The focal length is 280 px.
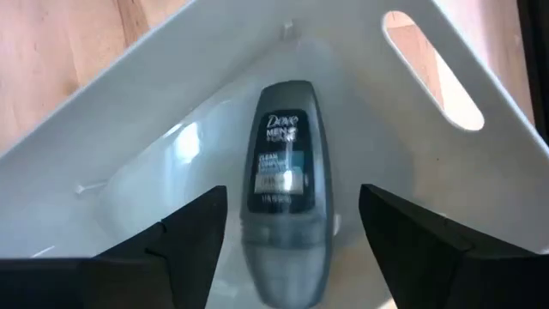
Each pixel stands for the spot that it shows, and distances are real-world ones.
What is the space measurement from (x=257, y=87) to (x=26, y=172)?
11.6cm

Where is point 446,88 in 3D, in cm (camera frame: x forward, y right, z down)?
(17.2, 10.8, -4.0)

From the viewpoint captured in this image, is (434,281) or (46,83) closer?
(434,281)

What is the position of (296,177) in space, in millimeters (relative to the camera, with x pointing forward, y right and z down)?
(133, 11, 12)

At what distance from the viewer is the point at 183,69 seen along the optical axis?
12.2cm

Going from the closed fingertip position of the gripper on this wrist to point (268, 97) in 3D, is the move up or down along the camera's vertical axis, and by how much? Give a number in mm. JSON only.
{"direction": "up", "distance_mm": 47}

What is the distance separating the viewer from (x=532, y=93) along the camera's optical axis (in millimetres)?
169

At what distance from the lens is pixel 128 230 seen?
0.17 metres

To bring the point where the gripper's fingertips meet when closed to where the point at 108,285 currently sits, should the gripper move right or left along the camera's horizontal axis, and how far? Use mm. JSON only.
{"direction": "left", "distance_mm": 34}

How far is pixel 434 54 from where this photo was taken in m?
0.17

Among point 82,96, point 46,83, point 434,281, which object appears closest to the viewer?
point 434,281

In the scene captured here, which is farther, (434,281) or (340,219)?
(340,219)

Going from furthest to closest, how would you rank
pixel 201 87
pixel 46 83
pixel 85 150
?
pixel 46 83 → pixel 201 87 → pixel 85 150

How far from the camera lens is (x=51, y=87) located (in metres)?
0.17

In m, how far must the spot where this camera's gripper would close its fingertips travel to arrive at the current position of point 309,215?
0.03

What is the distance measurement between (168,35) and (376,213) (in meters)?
0.09

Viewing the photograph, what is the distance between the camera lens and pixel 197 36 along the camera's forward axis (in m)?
0.11

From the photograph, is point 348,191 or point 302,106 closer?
point 302,106

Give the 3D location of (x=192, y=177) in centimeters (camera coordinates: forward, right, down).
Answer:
(17.0, -4.9, 1.5)

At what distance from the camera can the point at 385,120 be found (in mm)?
162

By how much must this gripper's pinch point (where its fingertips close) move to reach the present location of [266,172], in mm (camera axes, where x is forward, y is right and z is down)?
(26, -14, -9)

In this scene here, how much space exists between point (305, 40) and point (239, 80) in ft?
0.15

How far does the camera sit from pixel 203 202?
88 mm

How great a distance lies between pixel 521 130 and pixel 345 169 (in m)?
0.09

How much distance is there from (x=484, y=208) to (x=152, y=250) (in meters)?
0.13

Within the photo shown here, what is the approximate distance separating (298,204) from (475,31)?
0.15 meters

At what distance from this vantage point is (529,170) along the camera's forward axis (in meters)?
0.10
